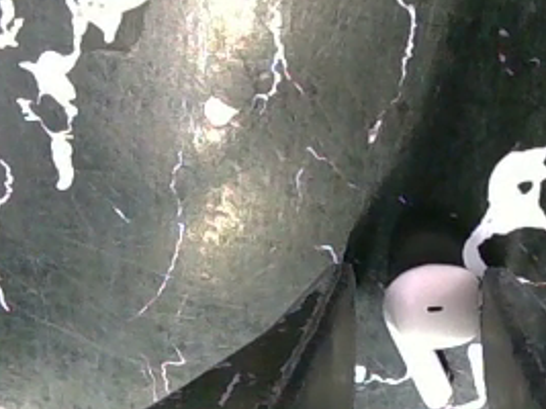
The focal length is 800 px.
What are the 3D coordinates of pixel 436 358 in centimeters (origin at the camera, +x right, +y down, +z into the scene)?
(3.2, 3.1, 15.7)

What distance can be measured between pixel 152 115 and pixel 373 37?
4.3 centimetres

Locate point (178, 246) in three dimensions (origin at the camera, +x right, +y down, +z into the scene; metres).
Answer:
(-0.017, 0.008, 0.161)

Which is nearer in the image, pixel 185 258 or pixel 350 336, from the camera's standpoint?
pixel 350 336

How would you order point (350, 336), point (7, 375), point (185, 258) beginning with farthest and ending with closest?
point (7, 375) → point (185, 258) → point (350, 336)

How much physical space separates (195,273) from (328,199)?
0.032m

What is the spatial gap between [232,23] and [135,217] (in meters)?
0.043

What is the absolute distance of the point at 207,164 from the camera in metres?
0.153

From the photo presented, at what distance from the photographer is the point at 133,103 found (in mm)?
152

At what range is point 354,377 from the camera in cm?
14.8

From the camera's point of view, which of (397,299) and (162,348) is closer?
(397,299)

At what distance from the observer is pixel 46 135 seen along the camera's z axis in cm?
15.9

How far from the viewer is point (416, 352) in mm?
157

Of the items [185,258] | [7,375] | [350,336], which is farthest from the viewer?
[7,375]

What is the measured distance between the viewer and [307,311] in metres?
0.121

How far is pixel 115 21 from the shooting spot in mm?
147

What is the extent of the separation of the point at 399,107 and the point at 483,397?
0.062m

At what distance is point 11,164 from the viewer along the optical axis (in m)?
0.163

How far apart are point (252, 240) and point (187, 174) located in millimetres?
17

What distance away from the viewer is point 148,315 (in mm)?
169

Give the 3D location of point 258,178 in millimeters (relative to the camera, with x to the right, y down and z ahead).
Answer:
(-2, -5, 151)

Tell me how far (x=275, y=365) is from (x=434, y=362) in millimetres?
67
